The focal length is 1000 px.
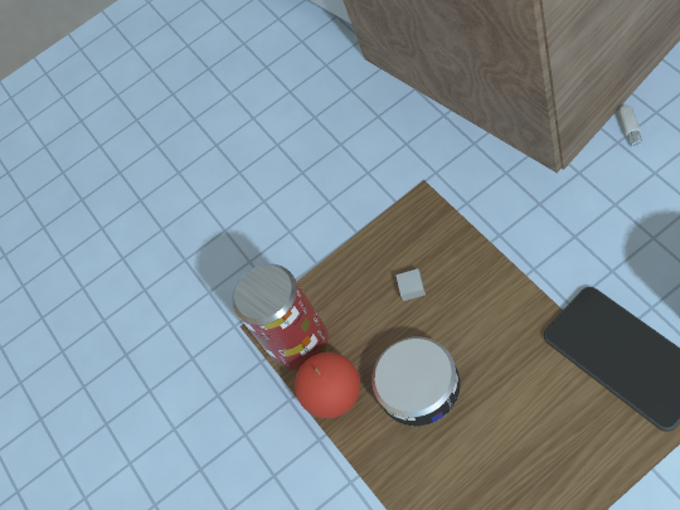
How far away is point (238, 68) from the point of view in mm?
1299

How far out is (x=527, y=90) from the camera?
3.287ft

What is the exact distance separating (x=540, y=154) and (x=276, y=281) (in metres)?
0.33

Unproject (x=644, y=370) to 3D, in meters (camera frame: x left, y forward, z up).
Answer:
(-0.293, 0.957, -0.112)

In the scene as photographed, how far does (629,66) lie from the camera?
3.536ft

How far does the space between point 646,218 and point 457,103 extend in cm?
25.4

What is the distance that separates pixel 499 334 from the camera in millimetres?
1024

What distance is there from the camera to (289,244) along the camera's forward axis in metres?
1.15

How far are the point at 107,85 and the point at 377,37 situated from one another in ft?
1.29

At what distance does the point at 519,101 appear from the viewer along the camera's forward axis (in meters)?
1.03

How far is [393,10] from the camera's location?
108.6cm

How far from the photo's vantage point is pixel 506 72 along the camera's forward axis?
1.00m

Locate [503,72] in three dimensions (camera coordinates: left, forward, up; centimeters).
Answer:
(-16.5, 101.0, 18.5)
